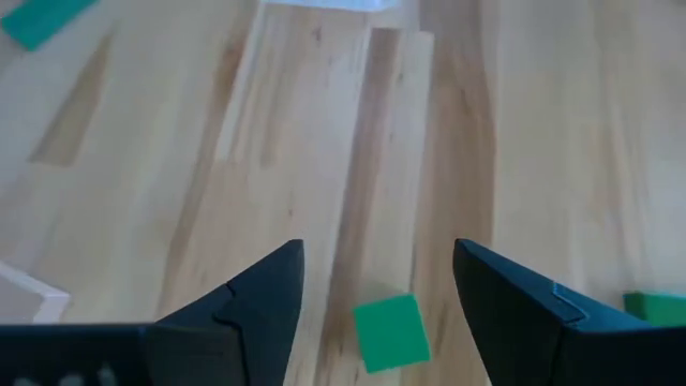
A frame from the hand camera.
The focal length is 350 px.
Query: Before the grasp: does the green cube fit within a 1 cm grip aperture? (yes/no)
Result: No.
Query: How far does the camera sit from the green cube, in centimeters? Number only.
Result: 16.0
